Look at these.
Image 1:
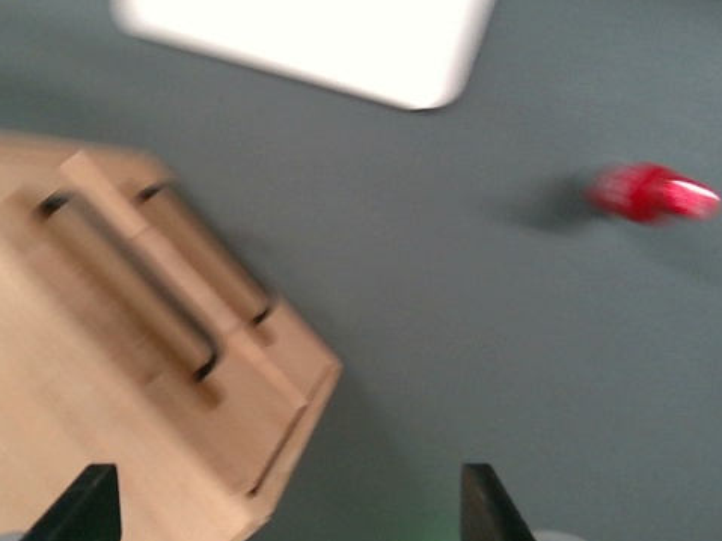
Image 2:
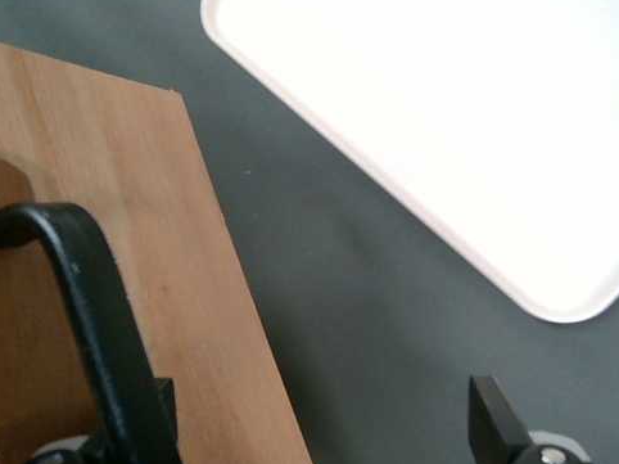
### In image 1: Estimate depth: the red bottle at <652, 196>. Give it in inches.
The scene depth at the red bottle at <652, 196> is 20.3 inches.

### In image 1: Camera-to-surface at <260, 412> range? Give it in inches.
The distance between the camera and the surface at <260, 412> comes out to 18.0 inches.

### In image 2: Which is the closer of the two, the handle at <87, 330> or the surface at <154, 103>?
Looking at the handle at <87, 330> and the surface at <154, 103>, what sits nearer the lens is the handle at <87, 330>.

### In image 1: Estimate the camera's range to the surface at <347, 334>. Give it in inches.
In camera coordinates, the surface at <347, 334> has a depth of 26.1 inches.

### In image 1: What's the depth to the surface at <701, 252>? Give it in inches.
The z-distance from the camera to the surface at <701, 252> is 23.7 inches.

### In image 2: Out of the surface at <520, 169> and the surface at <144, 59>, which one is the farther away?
Measured from the camera, the farther of the surface at <520, 169> and the surface at <144, 59> is the surface at <144, 59>.

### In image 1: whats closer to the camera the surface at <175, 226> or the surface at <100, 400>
Looking at the surface at <175, 226> and the surface at <100, 400>, the camera sits closer to the surface at <100, 400>.

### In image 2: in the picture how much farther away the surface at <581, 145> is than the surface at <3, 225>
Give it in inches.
The depth of the surface at <581, 145> exceeds that of the surface at <3, 225> by 6.0 inches.

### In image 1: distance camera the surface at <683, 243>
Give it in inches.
Seen from the camera, the surface at <683, 243> lies at a depth of 23.7 inches.

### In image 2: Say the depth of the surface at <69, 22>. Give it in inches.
Looking through the camera, the surface at <69, 22> is about 19.2 inches away.

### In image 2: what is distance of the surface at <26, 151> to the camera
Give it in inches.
From the lens, the surface at <26, 151> is about 7.0 inches away.

